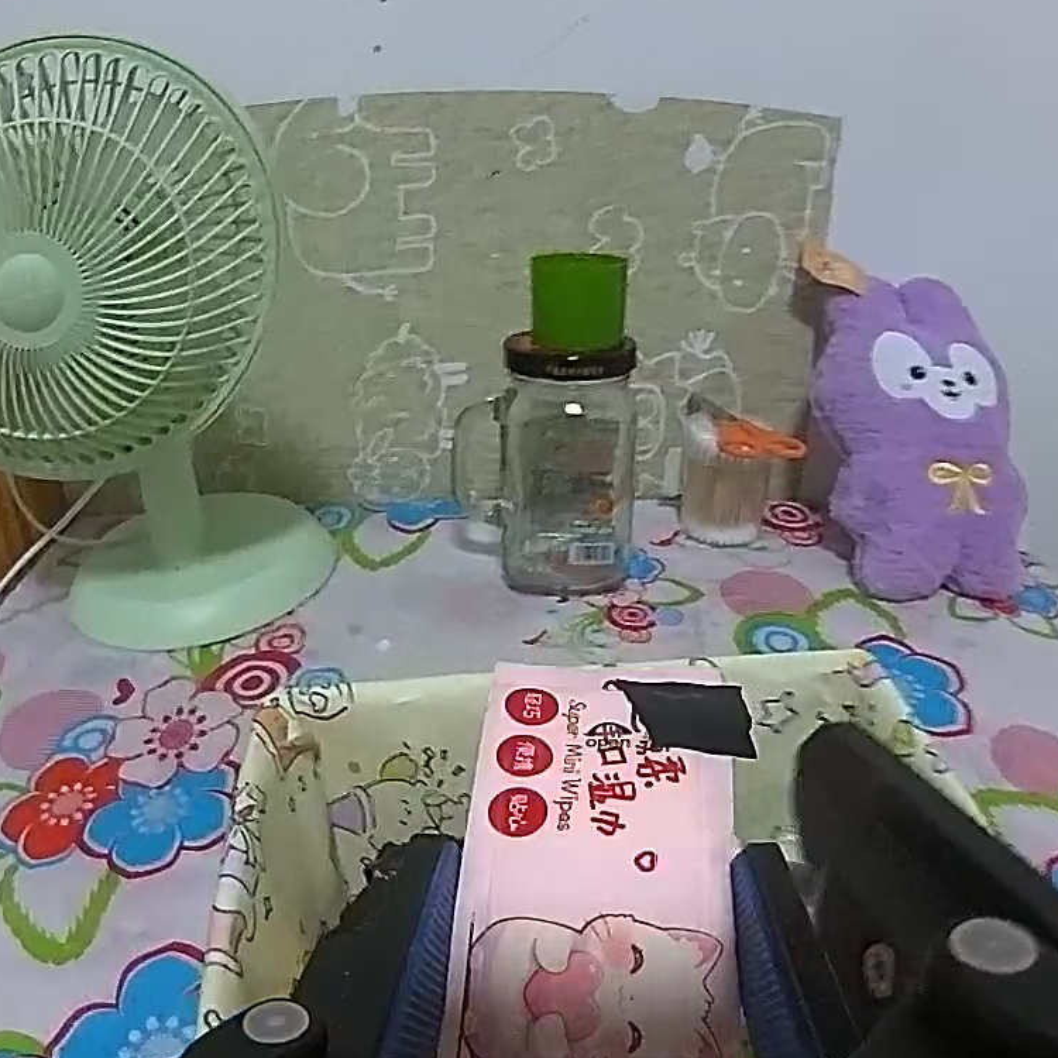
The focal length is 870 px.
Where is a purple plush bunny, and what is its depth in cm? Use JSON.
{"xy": [911, 399], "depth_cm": 48.8}
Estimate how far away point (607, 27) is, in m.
0.445
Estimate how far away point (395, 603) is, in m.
0.487
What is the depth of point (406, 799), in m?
0.264
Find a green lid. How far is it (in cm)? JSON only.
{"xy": [574, 291], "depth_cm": 41.5}
